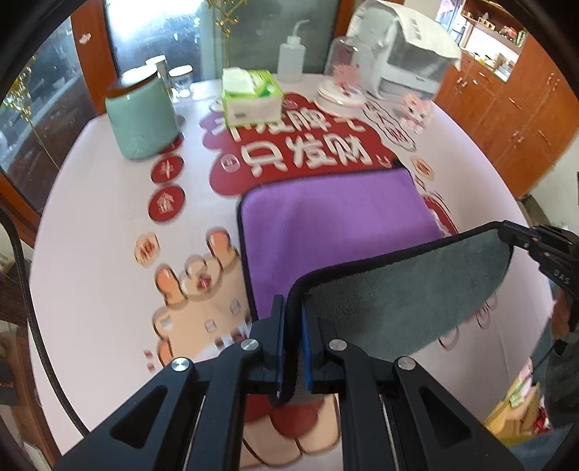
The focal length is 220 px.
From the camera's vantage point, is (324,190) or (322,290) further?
(324,190)

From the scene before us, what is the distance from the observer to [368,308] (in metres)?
0.134

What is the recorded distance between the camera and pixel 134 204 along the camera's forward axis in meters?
0.255

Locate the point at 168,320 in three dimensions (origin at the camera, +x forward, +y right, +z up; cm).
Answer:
(19.9, -12.4, -7.8)

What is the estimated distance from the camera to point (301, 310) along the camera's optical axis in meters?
0.106

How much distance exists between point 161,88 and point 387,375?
0.393 meters

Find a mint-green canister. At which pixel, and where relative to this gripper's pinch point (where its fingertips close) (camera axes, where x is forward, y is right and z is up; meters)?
[143,116], offset (0.098, -0.207, 0.219)

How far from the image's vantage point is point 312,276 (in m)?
0.123

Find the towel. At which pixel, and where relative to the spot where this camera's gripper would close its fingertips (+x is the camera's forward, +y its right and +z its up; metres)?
(337, 225), offset (0.134, 0.060, 0.059)

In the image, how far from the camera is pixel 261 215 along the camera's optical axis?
0.259m

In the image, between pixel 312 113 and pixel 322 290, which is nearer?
pixel 322 290

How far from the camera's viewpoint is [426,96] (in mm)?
466

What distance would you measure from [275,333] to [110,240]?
274 mm

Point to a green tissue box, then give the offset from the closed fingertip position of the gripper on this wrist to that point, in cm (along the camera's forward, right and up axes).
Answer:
(252, 96), offset (16.6, -5.7, 27.3)

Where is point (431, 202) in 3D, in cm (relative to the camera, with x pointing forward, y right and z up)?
(31.4, 24.2, 7.3)

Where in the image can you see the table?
(91,254)

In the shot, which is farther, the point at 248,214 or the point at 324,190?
the point at 324,190

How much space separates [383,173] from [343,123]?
0.486 ft

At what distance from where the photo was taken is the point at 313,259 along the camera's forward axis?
0.242 metres

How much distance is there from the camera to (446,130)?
0.469m

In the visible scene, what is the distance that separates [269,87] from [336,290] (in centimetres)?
35.4
